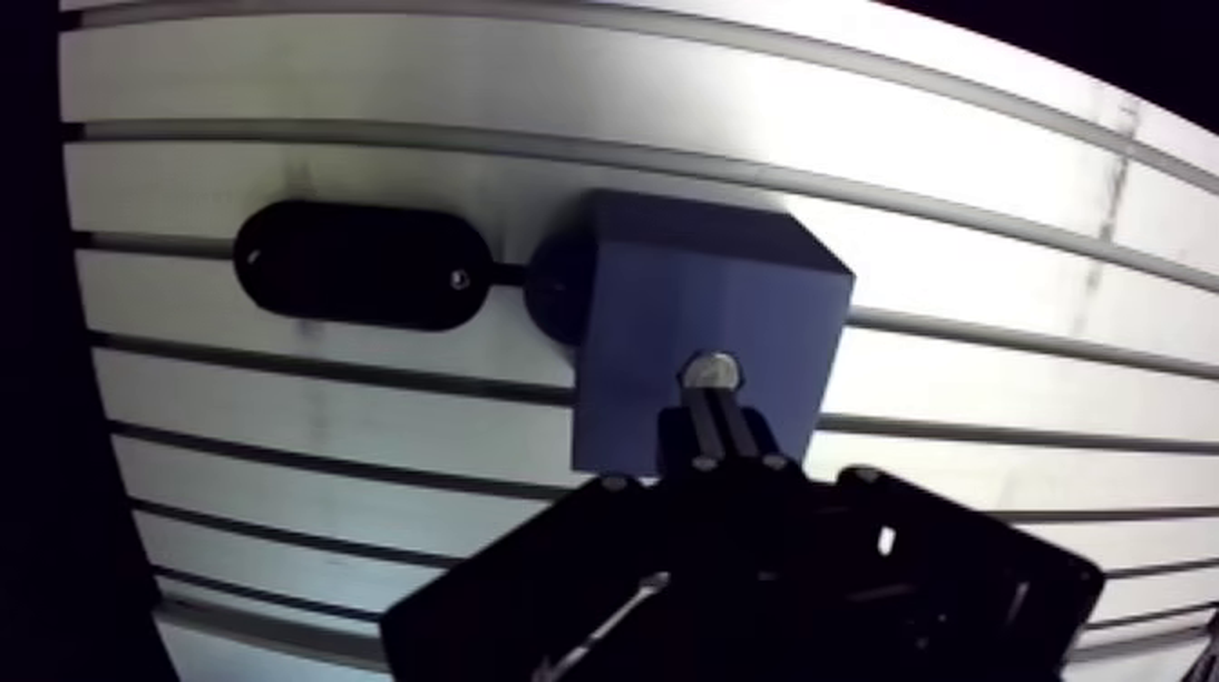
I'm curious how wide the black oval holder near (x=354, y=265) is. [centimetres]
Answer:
~4.4 centimetres.
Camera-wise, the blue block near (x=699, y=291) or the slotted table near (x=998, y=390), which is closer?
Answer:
The blue block.
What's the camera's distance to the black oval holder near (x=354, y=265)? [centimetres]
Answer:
~24.7 centimetres.
